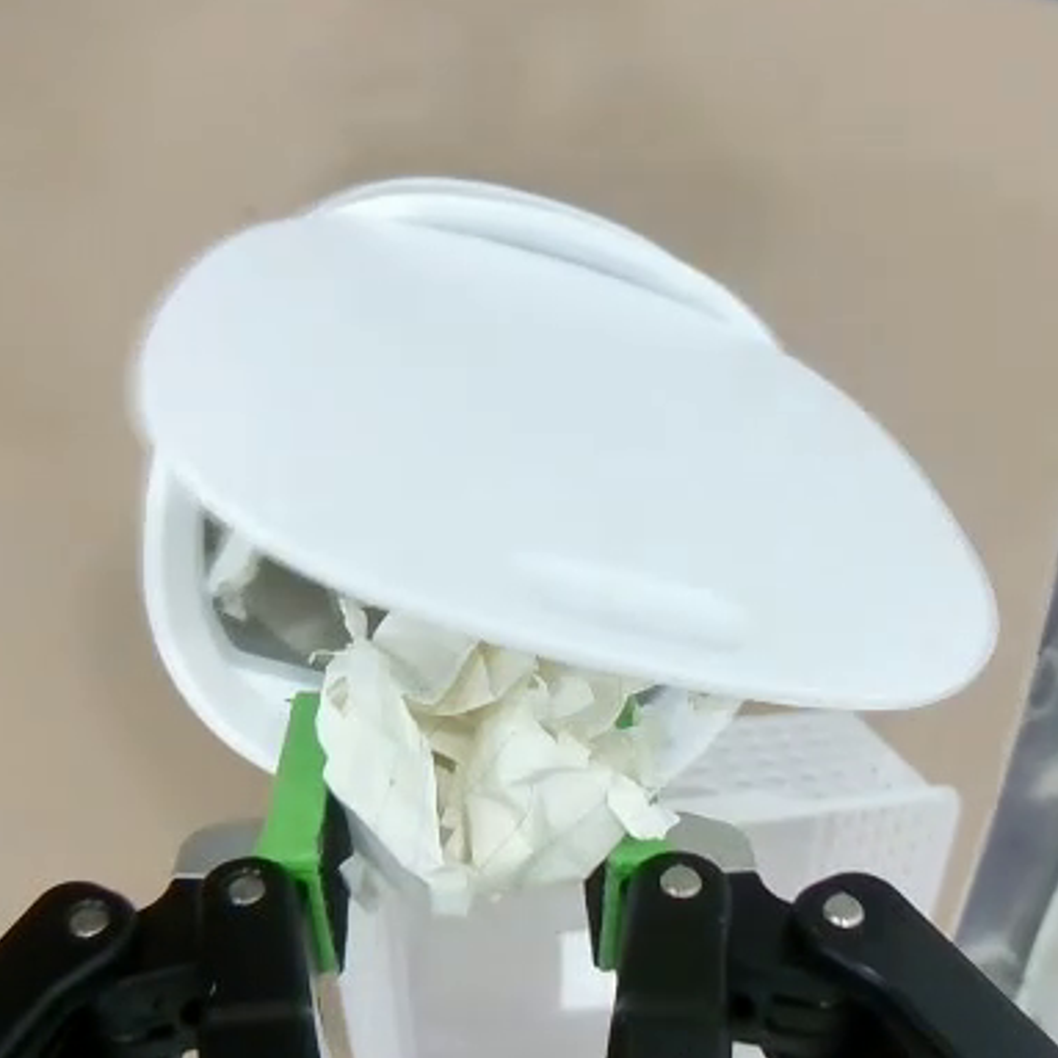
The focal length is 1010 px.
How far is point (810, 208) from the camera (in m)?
0.316
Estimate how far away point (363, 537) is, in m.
0.091
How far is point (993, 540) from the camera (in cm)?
36.7
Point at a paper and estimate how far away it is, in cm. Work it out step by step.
Position in the image: (484, 763)
Opposite edges: (319, 736), (669, 828)
Size in the image = √((669 − 319)² + (828 − 736)²) = 362 px
Real size ≈ 4.6 cm
Distance = focal length × real size / size in the image = 1010 × 4.6 / 362 = 12.8 cm
